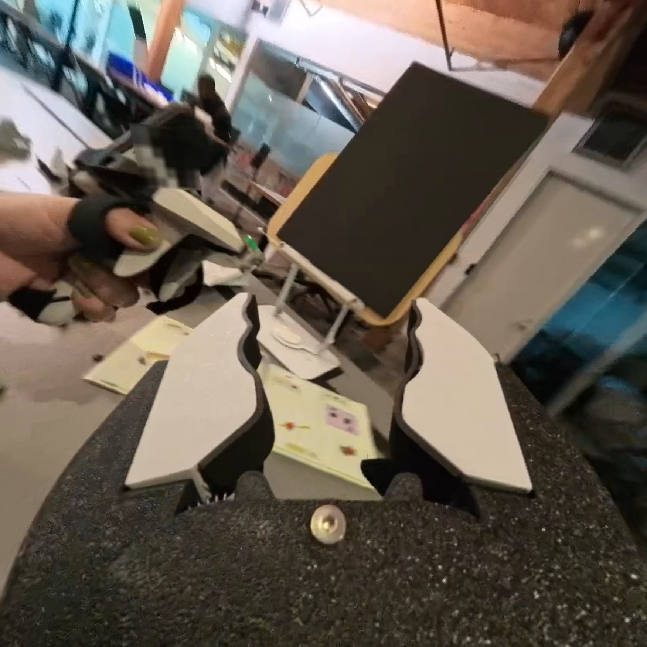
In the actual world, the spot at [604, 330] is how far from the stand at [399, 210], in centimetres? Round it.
Around 388 cm, point to point.
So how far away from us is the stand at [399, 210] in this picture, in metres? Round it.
Around 0.54 m.
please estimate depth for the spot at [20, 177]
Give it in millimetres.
I'd say 551 mm.
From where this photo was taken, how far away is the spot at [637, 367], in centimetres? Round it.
It's about 311 cm away.
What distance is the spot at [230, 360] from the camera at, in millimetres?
Approximately 90 mm.
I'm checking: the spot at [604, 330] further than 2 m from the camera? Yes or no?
Yes.
